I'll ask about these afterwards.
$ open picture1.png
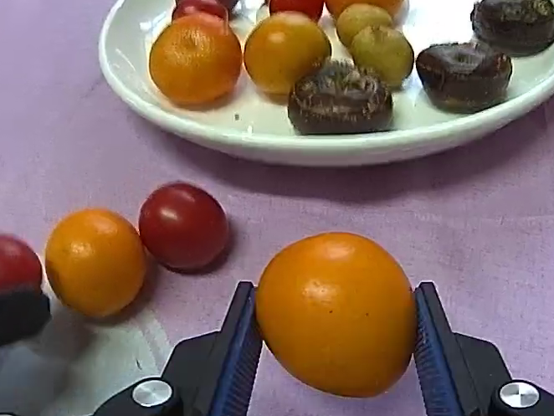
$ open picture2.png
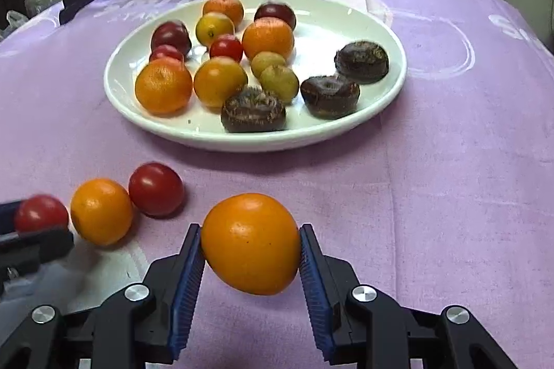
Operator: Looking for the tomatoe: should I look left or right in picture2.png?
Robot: left
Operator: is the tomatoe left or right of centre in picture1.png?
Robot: left
